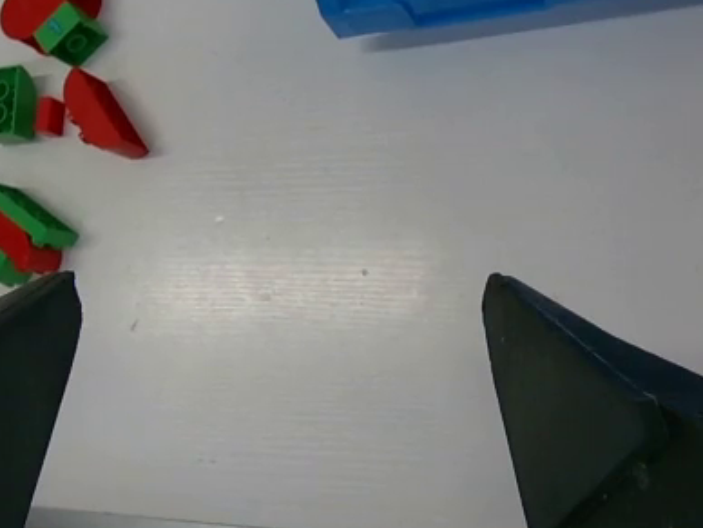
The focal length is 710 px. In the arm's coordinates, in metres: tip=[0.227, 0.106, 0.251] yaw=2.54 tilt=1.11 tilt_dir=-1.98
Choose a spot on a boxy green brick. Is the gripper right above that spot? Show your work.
Boxy green brick: pixel (6, 120)
Going straight down, the gripper lands at: (465, 327)
Error right in the picture ~ -0.287 m
Error up in the picture ~ 0.134 m
Picture right, in the arm's axes = (cos(yaw), sin(yaw)) = (cos(2.54), sin(2.54)) = (-0.824, 0.566)
Picture up, in the arm's axes = (-sin(yaw), cos(yaw)) = (-0.566, -0.824)
Move = error right * picture right + error up * picture up = -0.287 * (-0.824, 0.566) + 0.134 * (-0.566, -0.824) = (0.161, -0.273) m
Target = tip + move = (0.227, 0.106) + (0.161, -0.273) = (0.388, -0.167) m
Length of the move = sqrt(0.161**2 + (-0.273)**2) = 0.317 m
Lined up (within 0.02 m)? 0.317 >= 0.02, so no
